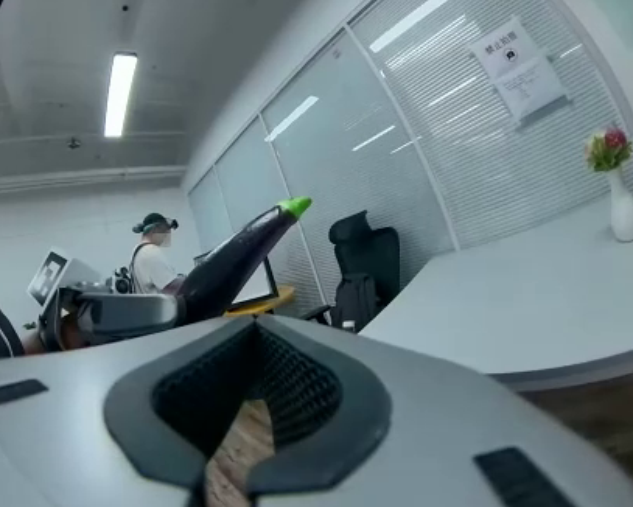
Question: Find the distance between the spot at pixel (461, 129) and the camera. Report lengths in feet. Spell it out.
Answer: Four feet

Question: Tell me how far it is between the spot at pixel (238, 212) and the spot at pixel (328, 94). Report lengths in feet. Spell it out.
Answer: Six feet

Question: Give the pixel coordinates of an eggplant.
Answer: (243, 246)

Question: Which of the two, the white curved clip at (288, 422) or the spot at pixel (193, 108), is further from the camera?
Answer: Not in frame

